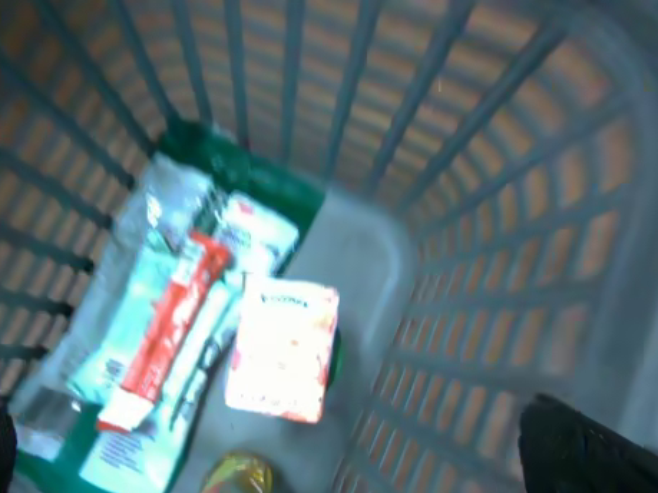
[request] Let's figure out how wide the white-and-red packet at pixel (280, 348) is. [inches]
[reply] roughly 2.0 inches
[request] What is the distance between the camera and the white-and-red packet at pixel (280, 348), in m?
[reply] That's 0.247 metres.
